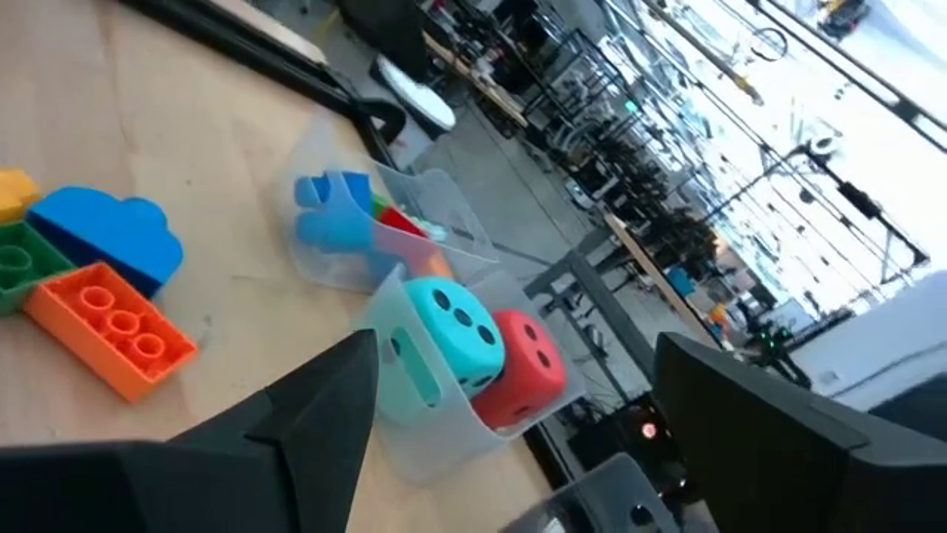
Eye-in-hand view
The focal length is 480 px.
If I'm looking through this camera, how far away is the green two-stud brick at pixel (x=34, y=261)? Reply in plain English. About 0.215 m from the camera.
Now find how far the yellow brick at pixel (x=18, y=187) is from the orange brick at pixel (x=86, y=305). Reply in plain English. About 0.063 m, straight-line.
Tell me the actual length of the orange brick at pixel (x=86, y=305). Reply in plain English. I make the orange brick at pixel (x=86, y=305) about 0.064 m.
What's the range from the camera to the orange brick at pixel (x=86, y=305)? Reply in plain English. 0.215 m.
